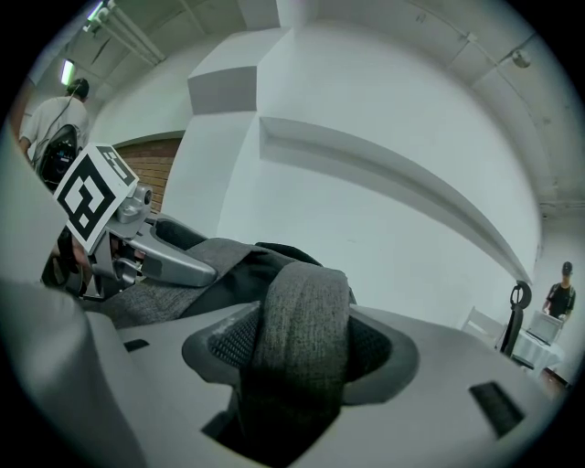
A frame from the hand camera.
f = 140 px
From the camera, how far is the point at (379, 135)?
About 467 mm.

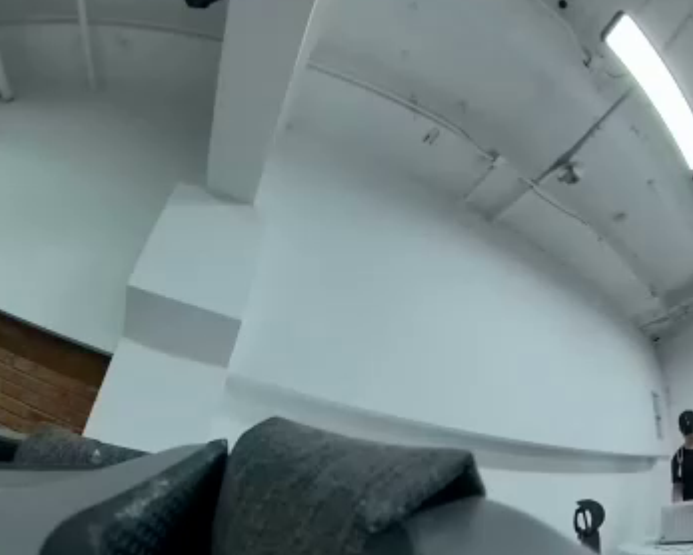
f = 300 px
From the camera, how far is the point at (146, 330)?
About 885 mm.

